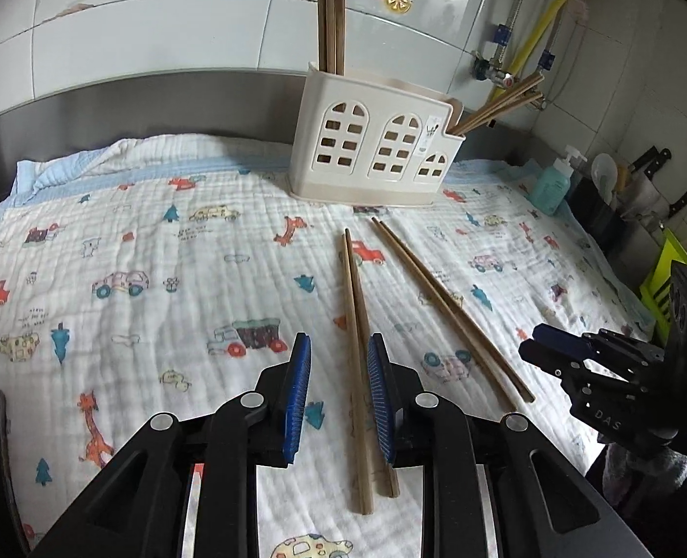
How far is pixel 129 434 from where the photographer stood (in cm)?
12.8

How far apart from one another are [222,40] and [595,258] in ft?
2.416

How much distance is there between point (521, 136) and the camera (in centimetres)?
56.8

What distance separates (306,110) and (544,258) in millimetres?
394

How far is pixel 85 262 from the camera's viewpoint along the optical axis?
0.190 m

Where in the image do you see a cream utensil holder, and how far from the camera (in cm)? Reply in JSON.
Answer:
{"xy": [374, 149], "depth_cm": 29.1}

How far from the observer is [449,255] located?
31.8 cm

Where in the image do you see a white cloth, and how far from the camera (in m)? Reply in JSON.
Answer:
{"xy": [140, 253], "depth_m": 0.216}

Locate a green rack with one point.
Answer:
[663, 288]

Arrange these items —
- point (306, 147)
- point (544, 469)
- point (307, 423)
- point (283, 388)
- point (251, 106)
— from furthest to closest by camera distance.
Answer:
point (251, 106)
point (306, 147)
point (307, 423)
point (283, 388)
point (544, 469)

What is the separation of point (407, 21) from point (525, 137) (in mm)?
434

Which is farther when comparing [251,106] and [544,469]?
[251,106]

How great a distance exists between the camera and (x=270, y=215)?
0.290 m

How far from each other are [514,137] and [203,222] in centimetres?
66.7

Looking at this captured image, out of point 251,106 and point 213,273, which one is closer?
point 213,273

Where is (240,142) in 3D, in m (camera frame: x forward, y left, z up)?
(0.347, 0.133, 0.176)

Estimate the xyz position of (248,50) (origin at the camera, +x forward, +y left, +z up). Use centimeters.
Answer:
(28.9, 12.1, 29.0)

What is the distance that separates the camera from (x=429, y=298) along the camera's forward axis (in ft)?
0.883

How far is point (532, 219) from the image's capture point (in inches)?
18.33

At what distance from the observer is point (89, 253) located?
19.7 cm
